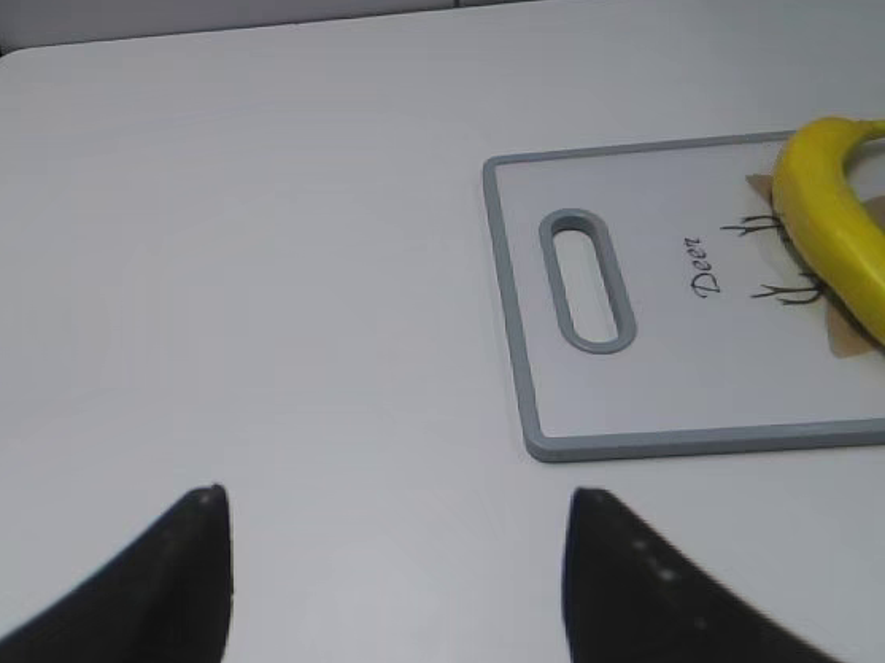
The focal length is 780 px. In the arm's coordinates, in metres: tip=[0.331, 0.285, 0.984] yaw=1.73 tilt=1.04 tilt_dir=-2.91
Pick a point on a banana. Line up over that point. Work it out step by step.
Banana: at (830, 226)
Spot straight below the gripper: below the picture
Gap right in the picture ≈ 0.205 m
Gap up in the picture ≈ 0.248 m
Picture right, in the arm's axes = (cos(yaw), sin(yaw)) = (cos(1.73), sin(1.73)) = (-0.159, 0.987)
Picture up, in the arm's axes = (-sin(yaw), cos(yaw)) = (-0.987, -0.159)
Move = gap right × picture right + gap up × picture up = 0.205 × (-0.159, 0.987) + 0.248 × (-0.987, -0.159) = (-0.277, 0.163) m
Target = tip + move = (0.331, 0.285) + (-0.277, 0.163) = (0.054, 0.448) m
Length of the move = √((-0.277)² + 0.163²) = 0.321 m
Lined up to begin with (within 0.02 m)? 0.321 ≥ 0.02, so no
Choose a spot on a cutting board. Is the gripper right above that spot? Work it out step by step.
Cutting board: at (682, 334)
Spot straight below the gripper: below the picture
Gap right in the picture ≈ 0.128 m
Gap up in the picture ≈ 0.206 m
Picture right, in the arm's axes = (cos(yaw), sin(yaw)) = (cos(1.73), sin(1.73)) = (-0.159, 0.987)
Picture up, in the arm's axes = (-sin(yaw), cos(yaw)) = (-0.987, -0.159)
Move = gap right × picture right + gap up × picture up = 0.128 × (-0.159, 0.987) + 0.206 × (-0.987, -0.159) = (-0.224, 0.094) m
Target = tip + move = (0.331, 0.285) + (-0.224, 0.094) = (0.107, 0.379) m
Length of the move = √((-0.224)² + 0.094²) = 0.243 m
Lined up (within 0.02 m)? 0.243 ≥ 0.02, so no
